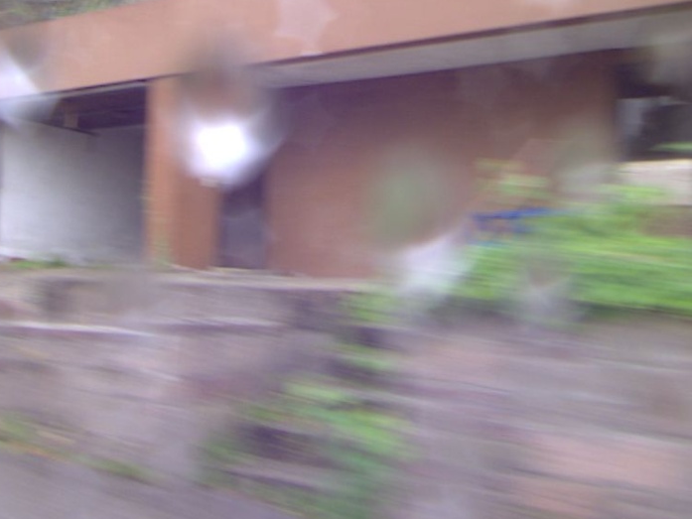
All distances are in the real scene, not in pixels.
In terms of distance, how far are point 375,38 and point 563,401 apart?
6.56 m

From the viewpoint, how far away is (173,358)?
15.5 ft

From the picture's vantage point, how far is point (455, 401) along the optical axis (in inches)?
157

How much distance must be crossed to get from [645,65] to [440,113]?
2.32 meters

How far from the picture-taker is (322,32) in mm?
10166

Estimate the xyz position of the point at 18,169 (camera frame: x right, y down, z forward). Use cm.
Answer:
(-478, -126, 1403)

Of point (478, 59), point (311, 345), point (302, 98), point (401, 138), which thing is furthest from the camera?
point (302, 98)

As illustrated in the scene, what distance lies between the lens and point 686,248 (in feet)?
13.8

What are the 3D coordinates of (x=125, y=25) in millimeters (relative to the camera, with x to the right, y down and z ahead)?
(-2687, -2735, 11745)

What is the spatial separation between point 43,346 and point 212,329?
965 mm

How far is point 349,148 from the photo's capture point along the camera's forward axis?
12066 millimetres

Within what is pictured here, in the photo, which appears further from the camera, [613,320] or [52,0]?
[52,0]

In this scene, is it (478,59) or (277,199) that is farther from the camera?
(277,199)

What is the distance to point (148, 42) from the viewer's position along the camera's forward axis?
11.5 m

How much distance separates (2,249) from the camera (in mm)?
13813

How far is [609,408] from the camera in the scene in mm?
3723

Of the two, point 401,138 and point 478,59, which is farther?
point 401,138

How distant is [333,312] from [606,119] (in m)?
5.51

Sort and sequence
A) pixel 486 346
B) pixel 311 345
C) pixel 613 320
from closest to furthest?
pixel 613 320, pixel 486 346, pixel 311 345

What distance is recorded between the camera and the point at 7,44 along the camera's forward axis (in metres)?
13.0

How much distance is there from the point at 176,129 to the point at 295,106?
187 centimetres

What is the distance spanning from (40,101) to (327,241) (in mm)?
4136

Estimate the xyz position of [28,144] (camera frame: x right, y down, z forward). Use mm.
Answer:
(-4688, -1624, 14159)
